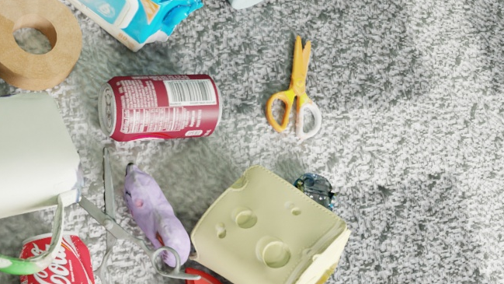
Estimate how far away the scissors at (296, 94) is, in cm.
80.7
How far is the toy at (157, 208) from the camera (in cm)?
67.6
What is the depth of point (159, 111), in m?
0.677
